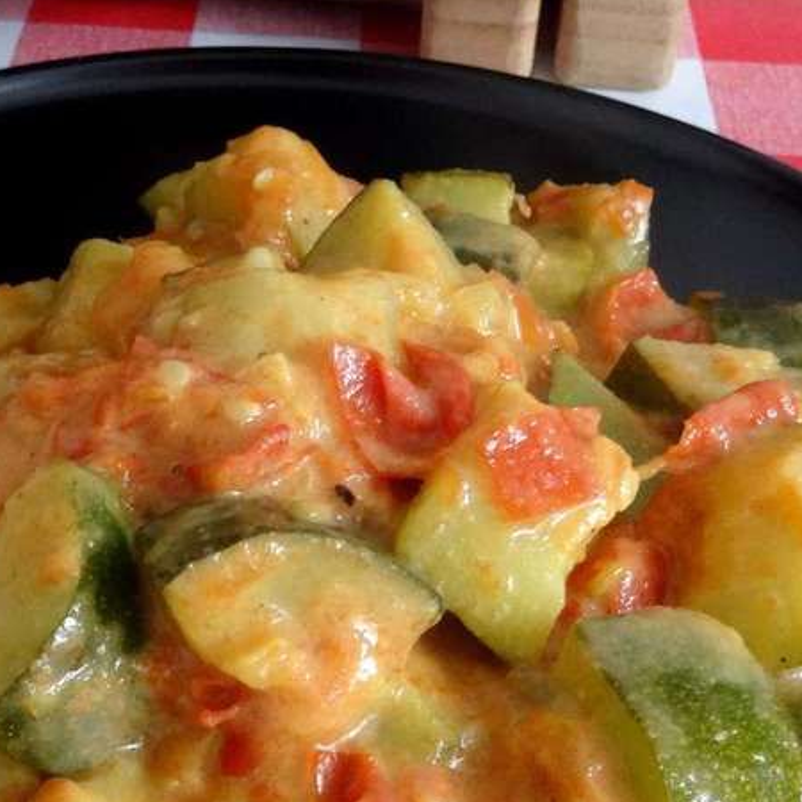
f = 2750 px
> Depth reading at the zucchini chunk at (56,628)?
Along the camera's viewing axis, the zucchini chunk at (56,628) is 29.4 cm out.
